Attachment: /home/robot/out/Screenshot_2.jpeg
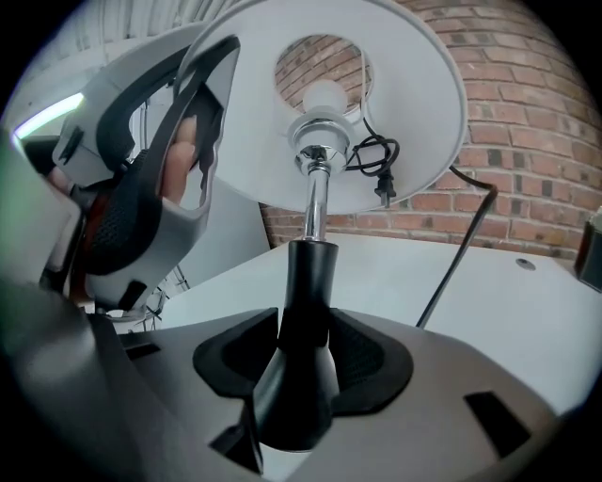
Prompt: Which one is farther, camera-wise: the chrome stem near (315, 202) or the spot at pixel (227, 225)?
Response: spot at pixel (227, 225)

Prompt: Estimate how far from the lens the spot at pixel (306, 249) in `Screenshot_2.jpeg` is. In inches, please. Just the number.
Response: 3.8

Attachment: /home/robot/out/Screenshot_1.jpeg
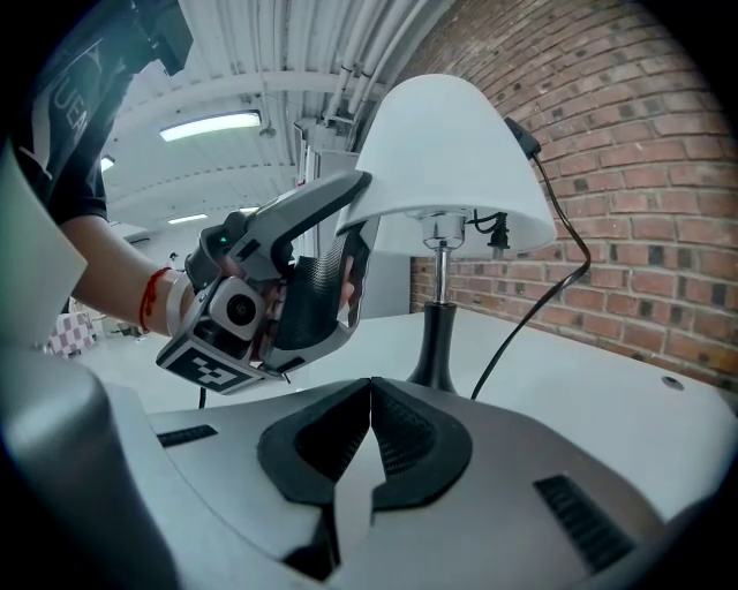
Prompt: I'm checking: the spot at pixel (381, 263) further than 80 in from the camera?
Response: nope

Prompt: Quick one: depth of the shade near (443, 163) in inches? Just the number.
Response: 3.7

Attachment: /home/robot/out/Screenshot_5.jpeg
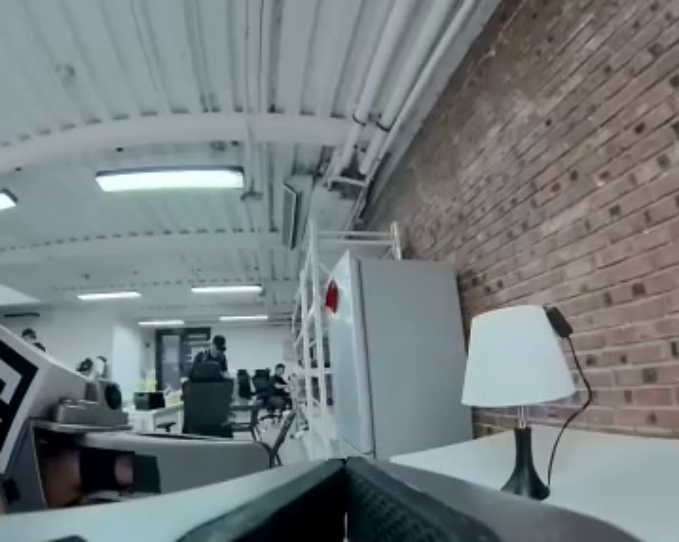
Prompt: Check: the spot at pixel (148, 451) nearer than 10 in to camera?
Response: yep

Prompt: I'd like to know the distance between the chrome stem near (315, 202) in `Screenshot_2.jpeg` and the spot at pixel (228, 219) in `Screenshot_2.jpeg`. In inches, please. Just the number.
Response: 26.7

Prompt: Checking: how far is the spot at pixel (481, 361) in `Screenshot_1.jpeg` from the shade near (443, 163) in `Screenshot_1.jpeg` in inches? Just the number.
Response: 13.5

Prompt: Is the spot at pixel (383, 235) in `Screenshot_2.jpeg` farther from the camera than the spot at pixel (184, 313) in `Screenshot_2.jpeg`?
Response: yep

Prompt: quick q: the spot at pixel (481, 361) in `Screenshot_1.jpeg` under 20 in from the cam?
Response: yep

